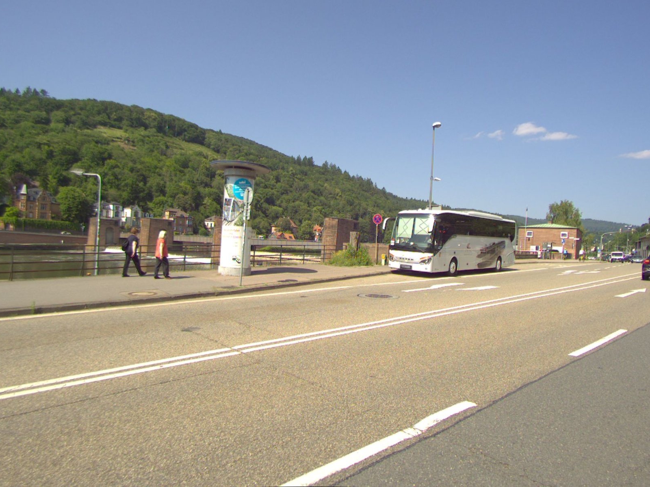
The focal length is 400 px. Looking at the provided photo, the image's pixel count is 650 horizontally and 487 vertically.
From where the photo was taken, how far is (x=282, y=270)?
17478 millimetres

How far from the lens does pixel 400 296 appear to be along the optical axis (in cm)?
1233

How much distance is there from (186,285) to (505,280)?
46.3ft

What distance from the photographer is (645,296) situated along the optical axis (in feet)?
43.9

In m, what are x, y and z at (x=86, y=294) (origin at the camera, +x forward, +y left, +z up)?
(9.87, 6.02, -1.24)

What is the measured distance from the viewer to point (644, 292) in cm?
1455

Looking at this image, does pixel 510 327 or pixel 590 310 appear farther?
pixel 590 310

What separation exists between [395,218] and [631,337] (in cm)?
1520

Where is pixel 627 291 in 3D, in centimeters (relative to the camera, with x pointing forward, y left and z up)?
(1491, -1097, -167)

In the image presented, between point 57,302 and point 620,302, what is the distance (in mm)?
14995

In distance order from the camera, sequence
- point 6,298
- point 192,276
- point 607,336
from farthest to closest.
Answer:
point 192,276 > point 6,298 > point 607,336

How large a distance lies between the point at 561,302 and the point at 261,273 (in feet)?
33.9

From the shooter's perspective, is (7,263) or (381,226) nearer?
(7,263)

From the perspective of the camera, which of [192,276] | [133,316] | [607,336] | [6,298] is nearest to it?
[607,336]

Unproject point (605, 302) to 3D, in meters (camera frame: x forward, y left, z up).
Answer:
(11.79, -8.04, -1.63)

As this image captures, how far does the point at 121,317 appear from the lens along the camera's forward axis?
7995 millimetres

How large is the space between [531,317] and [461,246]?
14452 mm

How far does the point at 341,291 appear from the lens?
12800mm

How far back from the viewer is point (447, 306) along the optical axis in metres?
10.3

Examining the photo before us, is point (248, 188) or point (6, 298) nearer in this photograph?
point (6, 298)

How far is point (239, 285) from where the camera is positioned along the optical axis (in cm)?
1280

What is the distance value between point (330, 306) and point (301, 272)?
7406 mm

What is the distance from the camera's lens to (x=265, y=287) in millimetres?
13459
